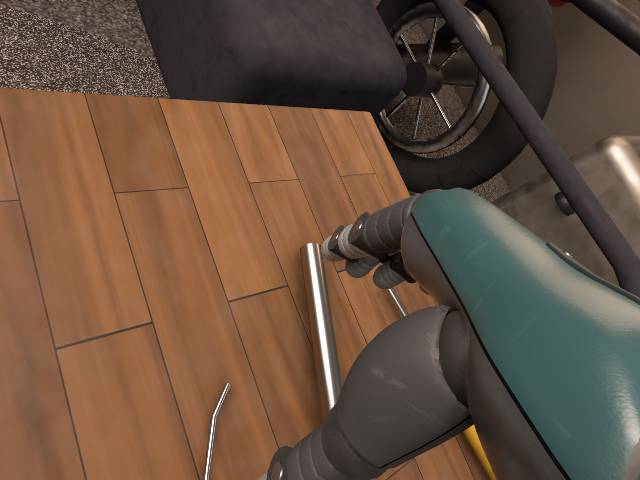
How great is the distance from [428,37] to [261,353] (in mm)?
2976

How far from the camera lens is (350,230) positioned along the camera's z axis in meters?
0.19

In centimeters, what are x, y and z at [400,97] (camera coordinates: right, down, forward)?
(45.1, -79.8, 235.5)

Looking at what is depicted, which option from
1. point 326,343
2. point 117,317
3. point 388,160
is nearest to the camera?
point 117,317

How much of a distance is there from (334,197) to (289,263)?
142 mm

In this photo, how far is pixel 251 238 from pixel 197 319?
0.393 feet

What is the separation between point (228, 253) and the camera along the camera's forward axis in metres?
0.47

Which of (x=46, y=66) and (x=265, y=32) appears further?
(x=46, y=66)

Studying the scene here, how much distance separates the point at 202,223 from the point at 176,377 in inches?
6.61

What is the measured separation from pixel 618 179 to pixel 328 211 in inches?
41.31

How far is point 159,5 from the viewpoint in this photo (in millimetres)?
1289

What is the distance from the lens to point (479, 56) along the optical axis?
1.20m

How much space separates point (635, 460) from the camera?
58mm

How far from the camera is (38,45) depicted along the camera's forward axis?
4.206ft

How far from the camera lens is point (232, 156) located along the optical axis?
1.762 feet

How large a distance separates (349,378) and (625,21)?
1584 millimetres

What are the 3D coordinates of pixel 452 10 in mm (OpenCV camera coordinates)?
(391, -677, 1240)

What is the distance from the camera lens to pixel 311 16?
1158 mm

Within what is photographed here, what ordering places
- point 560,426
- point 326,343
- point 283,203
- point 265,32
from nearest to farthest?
1. point 560,426
2. point 326,343
3. point 283,203
4. point 265,32

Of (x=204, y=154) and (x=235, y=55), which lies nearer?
(x=204, y=154)

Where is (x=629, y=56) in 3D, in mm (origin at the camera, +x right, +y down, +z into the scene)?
(1524, -904, 2071)

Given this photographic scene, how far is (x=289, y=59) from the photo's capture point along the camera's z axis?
41.65 inches
